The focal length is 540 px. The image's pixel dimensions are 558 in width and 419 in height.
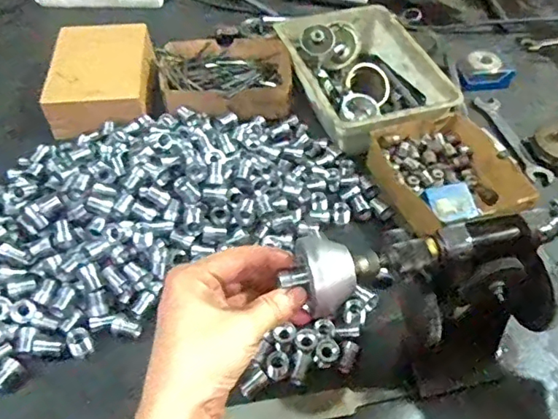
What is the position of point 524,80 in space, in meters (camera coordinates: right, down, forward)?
(0.371, -0.195, 0.799)

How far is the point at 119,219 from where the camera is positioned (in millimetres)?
524

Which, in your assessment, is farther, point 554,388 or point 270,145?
point 270,145

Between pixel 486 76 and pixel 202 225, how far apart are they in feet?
1.65

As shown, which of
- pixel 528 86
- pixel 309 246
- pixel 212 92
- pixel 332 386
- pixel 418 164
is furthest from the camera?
pixel 528 86

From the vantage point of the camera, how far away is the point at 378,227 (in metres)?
0.61

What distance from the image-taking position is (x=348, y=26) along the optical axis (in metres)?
0.77

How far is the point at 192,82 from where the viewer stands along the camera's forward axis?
726 mm

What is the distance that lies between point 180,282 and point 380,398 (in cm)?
24.3

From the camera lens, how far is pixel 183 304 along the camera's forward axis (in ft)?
1.04

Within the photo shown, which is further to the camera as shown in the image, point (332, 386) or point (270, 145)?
point (270, 145)

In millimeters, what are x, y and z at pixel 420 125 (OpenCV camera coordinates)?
(176, -105, 662)

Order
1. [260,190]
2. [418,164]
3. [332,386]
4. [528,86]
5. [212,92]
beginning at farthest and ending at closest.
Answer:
[528,86]
[212,92]
[418,164]
[260,190]
[332,386]

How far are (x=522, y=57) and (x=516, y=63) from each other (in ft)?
0.10

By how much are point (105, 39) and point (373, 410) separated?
0.57m

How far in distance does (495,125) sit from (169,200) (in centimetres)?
46.9

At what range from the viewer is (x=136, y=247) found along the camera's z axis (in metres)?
0.53

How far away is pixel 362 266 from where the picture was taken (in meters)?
0.36

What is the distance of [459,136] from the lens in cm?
66.8

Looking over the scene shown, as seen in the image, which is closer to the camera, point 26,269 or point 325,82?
point 26,269

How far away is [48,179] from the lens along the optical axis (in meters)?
0.60

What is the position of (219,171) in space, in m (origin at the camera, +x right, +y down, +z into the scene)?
(-0.060, -0.038, 0.551)

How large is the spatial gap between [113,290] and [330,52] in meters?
0.45
